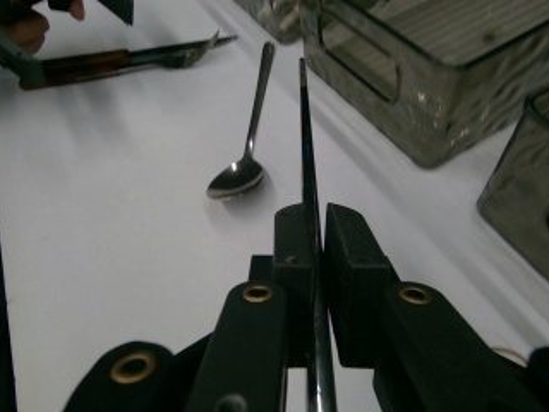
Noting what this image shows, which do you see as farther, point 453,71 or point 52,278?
point 52,278

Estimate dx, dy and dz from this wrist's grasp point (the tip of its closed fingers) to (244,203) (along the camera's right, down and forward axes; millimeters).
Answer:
(-29, -8, 132)

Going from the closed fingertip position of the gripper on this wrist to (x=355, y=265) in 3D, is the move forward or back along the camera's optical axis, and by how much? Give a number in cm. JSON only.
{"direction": "back", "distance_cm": 4.0}

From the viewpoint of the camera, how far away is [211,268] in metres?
0.222

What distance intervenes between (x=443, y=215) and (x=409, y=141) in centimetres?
5.1

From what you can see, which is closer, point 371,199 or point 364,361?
point 364,361

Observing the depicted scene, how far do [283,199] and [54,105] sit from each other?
0.252 m

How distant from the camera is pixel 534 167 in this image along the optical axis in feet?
0.517

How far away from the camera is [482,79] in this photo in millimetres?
186

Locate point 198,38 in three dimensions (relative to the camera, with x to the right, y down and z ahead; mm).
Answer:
(-75, -165, 367)

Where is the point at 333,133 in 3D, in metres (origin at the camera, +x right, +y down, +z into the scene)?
(0.042, -0.052, 0.265)

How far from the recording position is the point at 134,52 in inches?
14.21

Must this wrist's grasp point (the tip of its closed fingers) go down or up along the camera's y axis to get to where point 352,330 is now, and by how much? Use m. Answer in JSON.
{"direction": "down", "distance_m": 0.018}

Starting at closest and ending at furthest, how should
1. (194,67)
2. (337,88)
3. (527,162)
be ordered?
(527,162)
(337,88)
(194,67)

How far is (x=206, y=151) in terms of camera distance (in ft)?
0.910

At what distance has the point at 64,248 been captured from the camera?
0.821 ft

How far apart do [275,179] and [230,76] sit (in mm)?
126

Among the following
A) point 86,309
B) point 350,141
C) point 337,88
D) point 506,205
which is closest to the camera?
point 506,205

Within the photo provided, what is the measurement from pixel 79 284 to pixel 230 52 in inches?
9.29

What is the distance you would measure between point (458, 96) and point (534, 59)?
52 mm

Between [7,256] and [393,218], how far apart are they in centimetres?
25.7

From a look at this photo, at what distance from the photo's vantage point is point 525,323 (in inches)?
6.92

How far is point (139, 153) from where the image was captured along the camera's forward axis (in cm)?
29.0

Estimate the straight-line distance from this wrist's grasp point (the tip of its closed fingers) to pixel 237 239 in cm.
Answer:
12.3

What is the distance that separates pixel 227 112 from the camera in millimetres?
298

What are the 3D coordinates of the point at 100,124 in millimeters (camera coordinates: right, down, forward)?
(-149, -70, 318)
